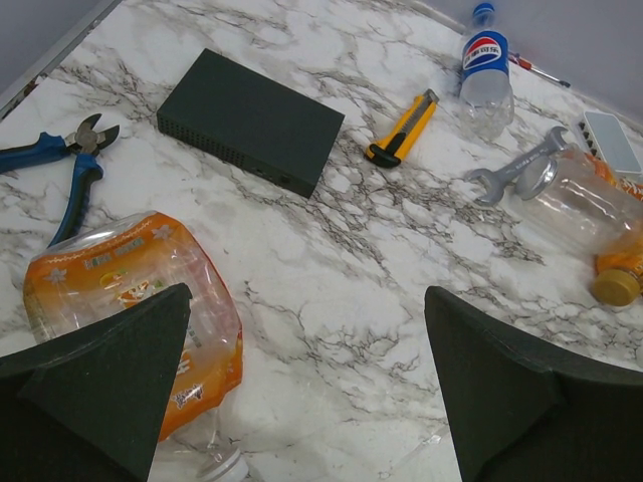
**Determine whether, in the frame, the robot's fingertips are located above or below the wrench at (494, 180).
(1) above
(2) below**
2

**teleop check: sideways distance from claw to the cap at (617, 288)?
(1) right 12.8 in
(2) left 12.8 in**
1

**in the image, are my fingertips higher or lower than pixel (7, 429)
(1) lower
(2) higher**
2

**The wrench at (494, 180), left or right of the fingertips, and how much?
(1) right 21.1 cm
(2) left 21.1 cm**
1

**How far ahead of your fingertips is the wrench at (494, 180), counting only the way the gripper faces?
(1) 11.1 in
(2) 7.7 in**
1

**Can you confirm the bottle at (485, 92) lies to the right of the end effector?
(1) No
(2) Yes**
2

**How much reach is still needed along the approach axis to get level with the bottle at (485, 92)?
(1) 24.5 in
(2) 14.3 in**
2

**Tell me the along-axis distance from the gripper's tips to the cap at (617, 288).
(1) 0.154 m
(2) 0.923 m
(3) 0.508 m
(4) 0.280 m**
1

